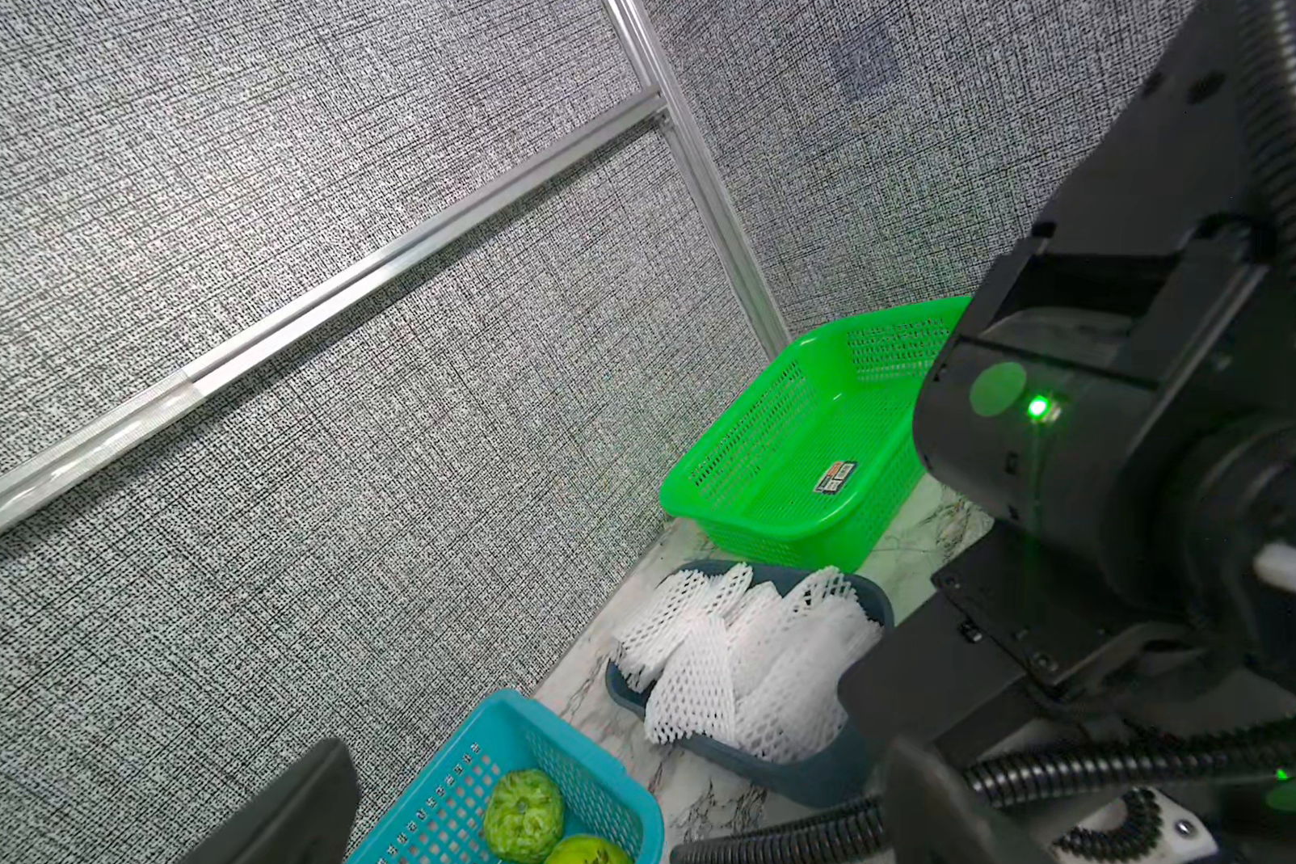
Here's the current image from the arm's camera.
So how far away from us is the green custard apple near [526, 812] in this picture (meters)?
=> 0.436 meters
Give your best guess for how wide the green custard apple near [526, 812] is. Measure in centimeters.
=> 6.4 centimeters
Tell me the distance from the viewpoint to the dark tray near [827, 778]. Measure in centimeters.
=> 34.5 centimeters
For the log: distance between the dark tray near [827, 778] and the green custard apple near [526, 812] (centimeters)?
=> 23.7 centimeters
